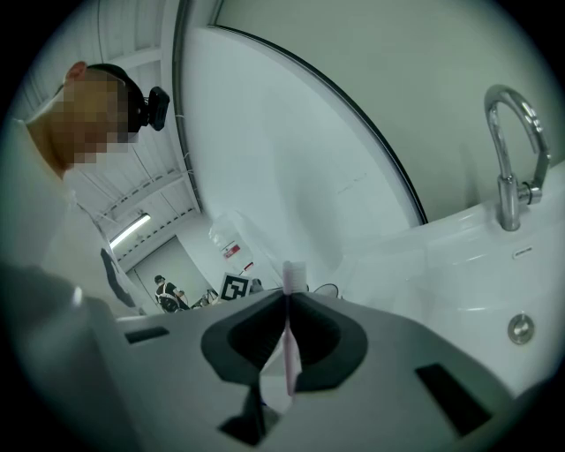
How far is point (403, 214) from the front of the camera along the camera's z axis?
29.3 cm

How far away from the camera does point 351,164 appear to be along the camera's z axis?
33.3 centimetres

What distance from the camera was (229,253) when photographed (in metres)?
1.18

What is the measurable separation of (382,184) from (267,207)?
629 mm

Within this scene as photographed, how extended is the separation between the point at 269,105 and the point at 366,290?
0.68 metres

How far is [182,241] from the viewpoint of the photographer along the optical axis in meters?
3.29

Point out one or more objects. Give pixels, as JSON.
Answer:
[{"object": "pale pink toothbrush", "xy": [293, 276]}]

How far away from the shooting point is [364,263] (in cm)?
40.2

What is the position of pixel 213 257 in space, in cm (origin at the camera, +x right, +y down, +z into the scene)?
(-202.7, 94.2, 344.9)

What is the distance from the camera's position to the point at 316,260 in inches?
28.99

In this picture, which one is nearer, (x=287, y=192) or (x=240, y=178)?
(x=287, y=192)

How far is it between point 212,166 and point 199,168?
660 mm

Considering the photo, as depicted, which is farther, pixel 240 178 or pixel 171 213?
pixel 171 213

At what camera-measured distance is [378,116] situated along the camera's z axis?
307 mm

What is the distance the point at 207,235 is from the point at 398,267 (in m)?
4.14

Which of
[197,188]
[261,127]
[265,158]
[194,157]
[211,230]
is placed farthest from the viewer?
[197,188]

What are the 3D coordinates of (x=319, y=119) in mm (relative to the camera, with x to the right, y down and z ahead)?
(97, -299, 319)

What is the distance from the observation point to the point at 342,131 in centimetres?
29.6
